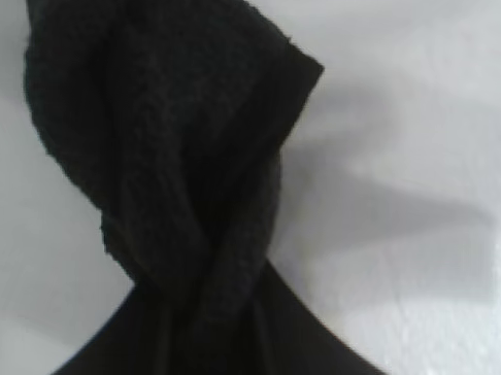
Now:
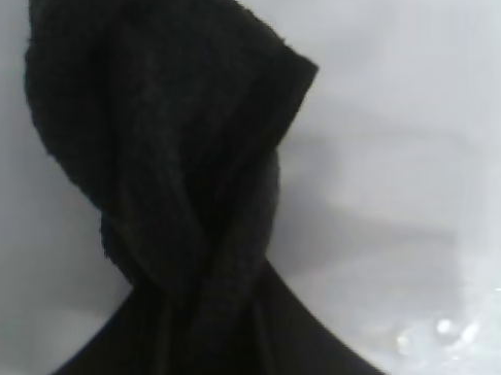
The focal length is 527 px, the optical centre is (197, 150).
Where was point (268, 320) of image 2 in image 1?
on the gripper
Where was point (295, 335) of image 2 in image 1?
on the gripper
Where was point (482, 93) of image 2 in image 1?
out of view
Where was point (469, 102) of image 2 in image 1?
out of view
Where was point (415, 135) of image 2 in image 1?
out of view
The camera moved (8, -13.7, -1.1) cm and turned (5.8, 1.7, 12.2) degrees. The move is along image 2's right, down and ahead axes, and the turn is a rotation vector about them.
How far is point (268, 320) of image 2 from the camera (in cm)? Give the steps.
Same point in image 1: it moves with the camera, so can't triangulate
Depth by eye ≈ 8.1 cm
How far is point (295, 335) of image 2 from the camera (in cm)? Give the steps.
Same point in image 1: it moves with the camera, so can't triangulate
Depth by eye ≈ 7.7 cm
